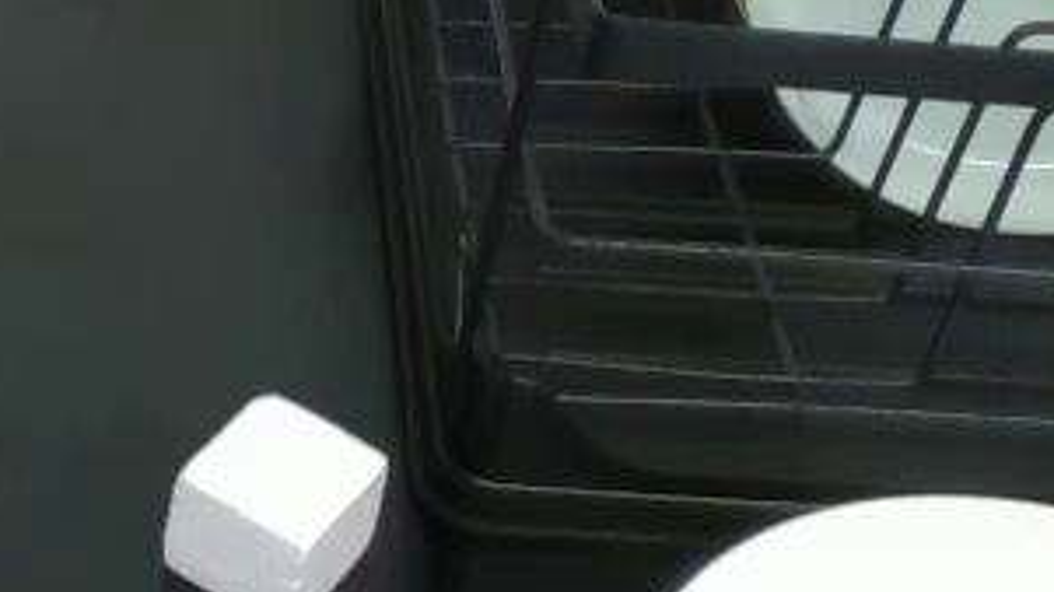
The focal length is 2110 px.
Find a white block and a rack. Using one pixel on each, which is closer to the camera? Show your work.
White block: at (278, 499), depth ≈ 44.9 cm
Rack: at (674, 334), depth ≈ 54.0 cm
Depths: 44.9 < 54.0
Closer to the camera: white block
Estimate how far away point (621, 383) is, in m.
0.488
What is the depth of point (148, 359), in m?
0.525
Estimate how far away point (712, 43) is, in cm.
40.7
